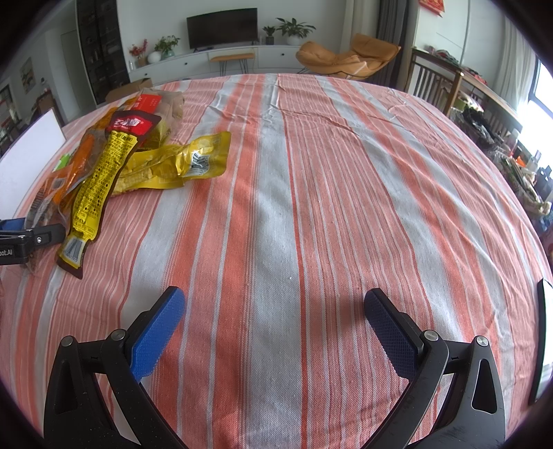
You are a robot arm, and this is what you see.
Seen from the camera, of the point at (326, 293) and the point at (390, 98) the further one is the point at (390, 98).
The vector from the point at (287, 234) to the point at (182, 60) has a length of 2935 mm.
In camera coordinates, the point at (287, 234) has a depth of 140 mm.
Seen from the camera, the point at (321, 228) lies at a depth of 143 mm.
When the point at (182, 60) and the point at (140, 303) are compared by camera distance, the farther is the point at (182, 60).
